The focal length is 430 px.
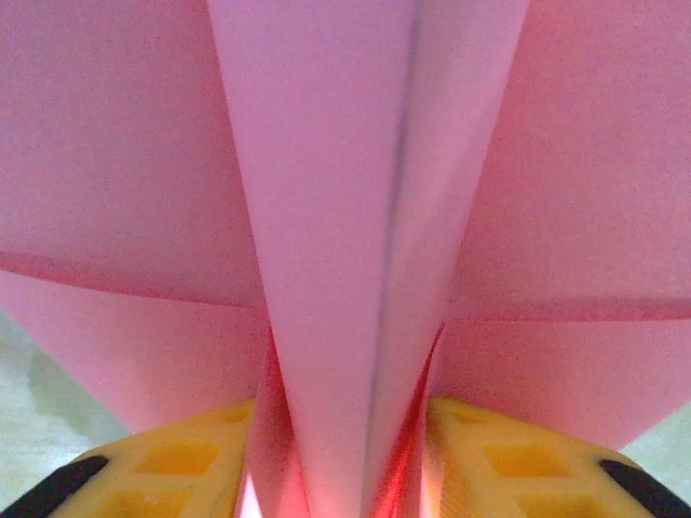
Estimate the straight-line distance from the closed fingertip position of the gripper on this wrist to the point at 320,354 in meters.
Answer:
0.031

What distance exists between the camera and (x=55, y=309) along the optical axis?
3.29 inches

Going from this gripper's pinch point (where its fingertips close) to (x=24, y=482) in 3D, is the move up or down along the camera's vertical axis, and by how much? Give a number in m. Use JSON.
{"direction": "down", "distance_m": 0.023}

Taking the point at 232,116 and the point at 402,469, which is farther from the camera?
the point at 402,469

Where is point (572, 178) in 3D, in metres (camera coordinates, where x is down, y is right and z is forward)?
(-0.013, 0.037, 0.070)

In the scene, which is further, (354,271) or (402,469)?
(402,469)

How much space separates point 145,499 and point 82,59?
68 millimetres

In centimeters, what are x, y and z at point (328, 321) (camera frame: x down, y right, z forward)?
(1.0, -0.3, 6.5)

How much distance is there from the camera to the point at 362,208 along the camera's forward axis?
56 millimetres

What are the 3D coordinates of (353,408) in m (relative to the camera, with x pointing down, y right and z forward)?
(0.025, 0.001, 0.071)

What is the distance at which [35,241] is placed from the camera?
7.9cm

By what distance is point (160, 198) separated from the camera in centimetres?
7.5

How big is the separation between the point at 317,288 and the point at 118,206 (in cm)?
4.1

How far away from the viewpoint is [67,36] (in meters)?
0.067

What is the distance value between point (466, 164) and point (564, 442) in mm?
48

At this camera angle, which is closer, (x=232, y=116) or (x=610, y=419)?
(x=232, y=116)

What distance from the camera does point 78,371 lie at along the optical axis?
0.088m

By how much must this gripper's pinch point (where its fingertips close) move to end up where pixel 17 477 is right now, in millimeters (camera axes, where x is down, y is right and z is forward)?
(21, -78, 3)

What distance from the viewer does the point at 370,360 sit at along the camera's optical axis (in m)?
0.066

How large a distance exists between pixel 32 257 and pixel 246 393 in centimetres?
4.8

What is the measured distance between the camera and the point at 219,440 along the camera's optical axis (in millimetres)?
70

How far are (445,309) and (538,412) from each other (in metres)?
0.030

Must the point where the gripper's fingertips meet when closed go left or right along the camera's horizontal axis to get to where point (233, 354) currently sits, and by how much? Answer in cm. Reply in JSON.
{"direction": "left", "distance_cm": 2.3}

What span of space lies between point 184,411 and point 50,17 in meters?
0.075

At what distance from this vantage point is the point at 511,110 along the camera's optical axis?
6.5cm
